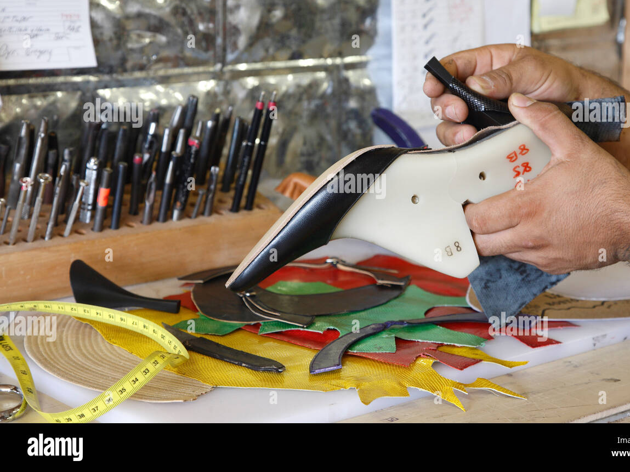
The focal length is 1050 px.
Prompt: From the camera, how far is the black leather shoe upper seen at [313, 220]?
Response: About 0.722 meters

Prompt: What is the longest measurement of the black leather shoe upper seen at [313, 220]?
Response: About 0.150 meters

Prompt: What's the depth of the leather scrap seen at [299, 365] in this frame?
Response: About 0.773 meters

